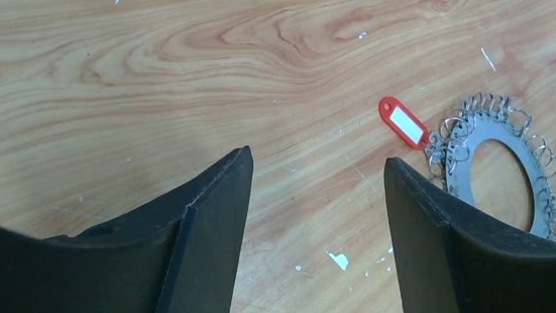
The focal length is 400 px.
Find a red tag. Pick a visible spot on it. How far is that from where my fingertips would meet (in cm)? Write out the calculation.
Where the fingertips would meet: pixel (316, 161), depth ~ 14.9 cm
Red tag: pixel (394, 111), depth ~ 28.9 cm
Ahead = object depth - fingertip depth = 28.9 - 14.9 = 14.0 cm
Right of the fingertips ~ 5.6 cm
Down from the fingertips ~ -1.9 cm
Distance = sqrt(ahead**2 + right**2 + down**2) = sqrt(14.0**2 + 5.6**2 + (-1.9)**2) = 15.2 cm
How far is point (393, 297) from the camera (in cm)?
24.5
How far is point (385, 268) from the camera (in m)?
0.248
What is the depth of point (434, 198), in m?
0.099
